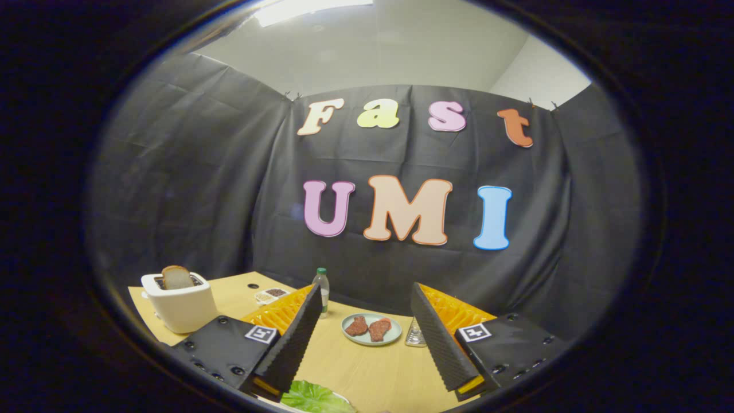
The distance from the camera to the shallow dish located at [271, 295] is 615 millimeters.
Checking the spot at [274, 191] against the green cap located at [321, 271], the one with less depth is the green cap located at [321, 271].
Looking at the spot at [328, 320] and the spot at [251, 202], what sits nearer the lens is the spot at [328, 320].
The picture puts the pale green plate located at [371, 329] at a depth of 502 millimeters.
